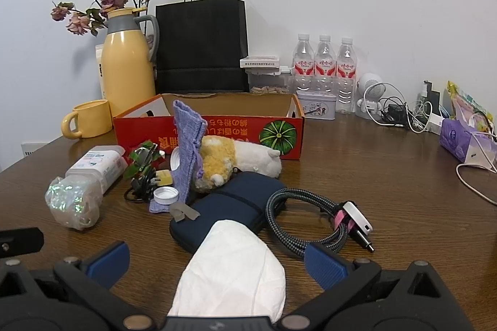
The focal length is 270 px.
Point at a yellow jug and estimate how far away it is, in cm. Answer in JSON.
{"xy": [125, 61], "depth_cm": 59.1}
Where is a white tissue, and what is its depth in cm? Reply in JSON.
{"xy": [234, 275], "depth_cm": 19.5}
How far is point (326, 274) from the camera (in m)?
0.104
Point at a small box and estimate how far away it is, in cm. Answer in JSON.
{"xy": [318, 106], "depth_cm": 63.6}
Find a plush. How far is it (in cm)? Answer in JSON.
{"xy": [221, 153], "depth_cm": 32.2}
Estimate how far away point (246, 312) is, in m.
0.172
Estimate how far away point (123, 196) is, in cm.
34.6
